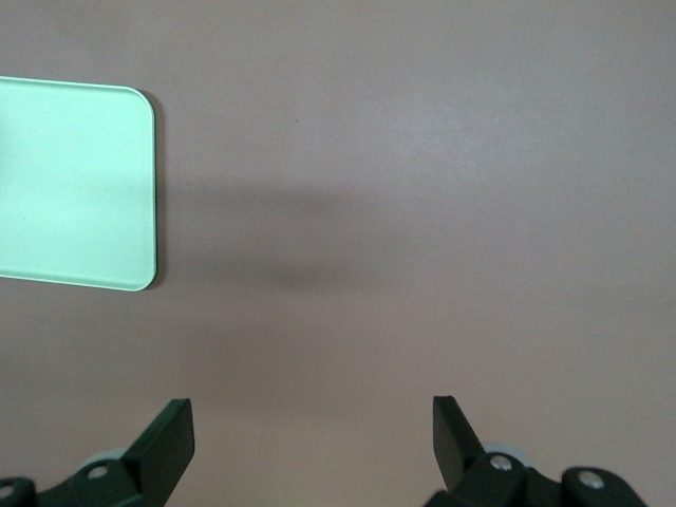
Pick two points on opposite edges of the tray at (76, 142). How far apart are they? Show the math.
Physical span ≈ 26.6 cm
Edge pixels: (78, 83), (78, 284)
Span in pixels = 284 − 83 = 201 px
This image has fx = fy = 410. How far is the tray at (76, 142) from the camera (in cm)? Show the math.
Depth = focal length × physical span / span in pixels = 410 × 26.6 / 201 = 54.3 cm
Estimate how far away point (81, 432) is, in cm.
62.7
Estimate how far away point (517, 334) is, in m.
0.531
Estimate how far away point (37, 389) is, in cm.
61.6
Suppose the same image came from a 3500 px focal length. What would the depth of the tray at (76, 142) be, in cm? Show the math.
Depth = focal length × physical span / span in pixels = 3500 × 26.6 / 201 = 463.2 cm
